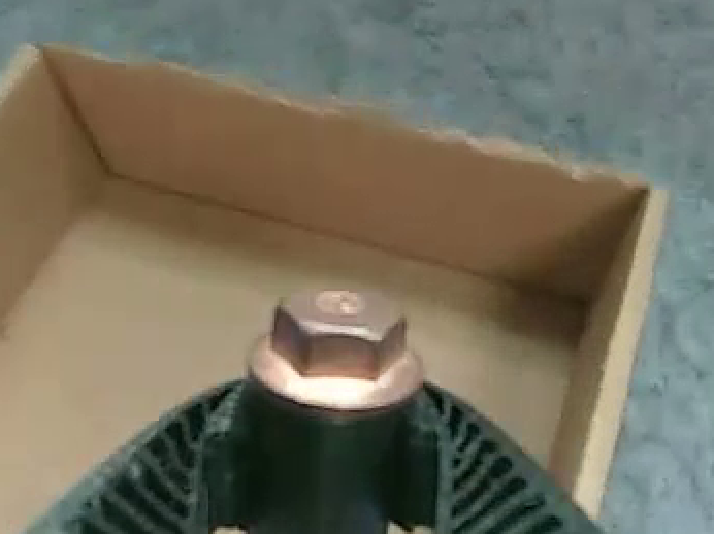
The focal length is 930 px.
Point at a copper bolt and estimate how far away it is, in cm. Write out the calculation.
Pixel: (337, 355)
Edges: (252, 350), (411, 350)
Span in pixels = 411 − 252 = 159 px
True span ≈ 2.0 cm
Distance = focal length × true span / span in pixels = 930 × 2.0 / 159 = 11.7 cm
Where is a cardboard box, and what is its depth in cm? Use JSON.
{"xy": [83, 264], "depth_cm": 24.5}
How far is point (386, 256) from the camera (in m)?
0.241
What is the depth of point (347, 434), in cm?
10.8
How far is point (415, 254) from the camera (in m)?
0.239
